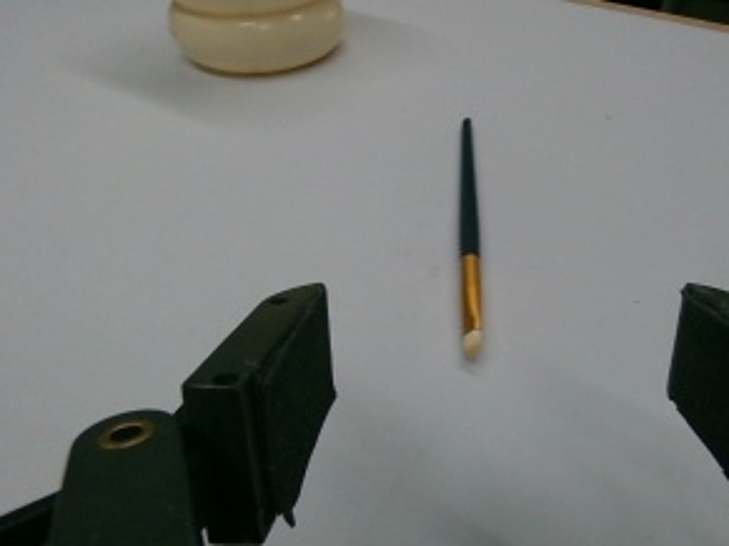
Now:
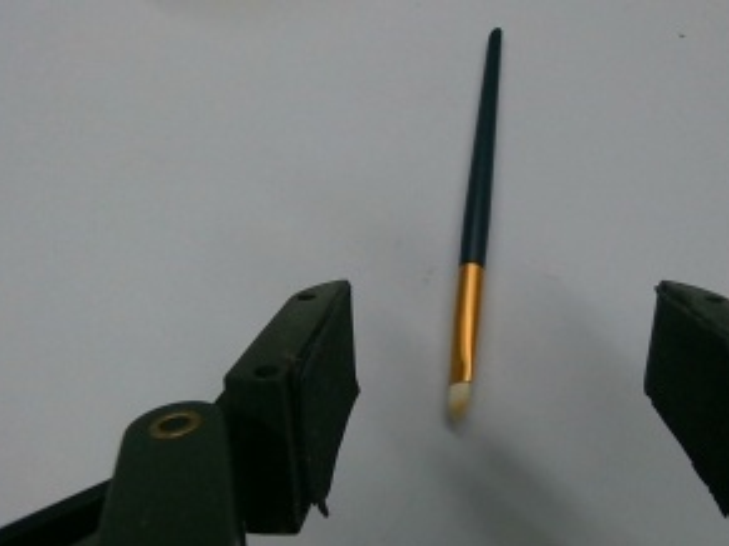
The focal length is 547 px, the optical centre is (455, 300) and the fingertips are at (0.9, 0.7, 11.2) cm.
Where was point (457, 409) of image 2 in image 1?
[471, 353]
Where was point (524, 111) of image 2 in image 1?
[496, 166]
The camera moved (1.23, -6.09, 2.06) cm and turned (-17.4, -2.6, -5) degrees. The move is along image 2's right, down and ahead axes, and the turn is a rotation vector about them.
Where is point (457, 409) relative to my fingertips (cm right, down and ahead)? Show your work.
Same point in image 1: (471, 353)
Lens distortion: small
With the camera's turn undone = (471, 353) rotated by (17.4, 2.6, 5) degrees = (499, 188)
Shift in y = 188 − 409 = -221 px
Pixels from centre = 188 − 300 = -112 px
Depth = (focal length × move down − pixels from centre × move ahead) / shift = (547 × (-6.09) − (-112) × 2.06) / (-221) = (-3331.23 − (-230.72)) / (-221) = -3100.51 / (-221) = 14.0 cm
Right of the camera = (x − centre x) × depth / focal length = (457 − 455) × 14.0 / 547 = 0.1 cm
Down from the camera = (y − centre y) × depth / focal length = (409 − 300) × 14.0 / 547 = 2.8 cm
From the fingertips = (right, down, depth) − fingertips = (0.1, 2.8, 14.0) − (0.9, 0.7, 11.2) = (-0.8, 2.1, 2.8) cm
Would the fingertips close on that exact spot? no
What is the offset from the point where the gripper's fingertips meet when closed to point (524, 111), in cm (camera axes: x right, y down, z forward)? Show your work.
Same point in image 1: (496, 166)
Lens distortion: small
With the camera's turn undone = (496, 166) rotated by (17.4, 2.6, 5) degrees = (550, -26)
Shift in y = -26 − 111 = -137 px
Pixels from centre = -26 − 300 = -326 px
Depth = (focal length × move down − pixels from centre × move ahead) / shift = (547 × (-6.09) − (-326) × 2.06) / (-137) = (-3331.23 − (-671.56)) / (-137) = -2659.67 / (-137) = 19.4 cm
Right of the camera = (x − centre x) × depth / focal length = (524 − 455) × 19.4 / 547 = 2.4 cm
Down from the camera = (y − centre y) × depth / focal length = (111 − 300) × 19.4 / 547 = -6.7 cm
From the fingertips = (right, down, depth) − fingertips = (2.4, -6.7, 19.4) − (0.9, 0.7, 11.2) = (1.5, -7.4, 8.2) cm
Would the fingertips close on that exact spot? no
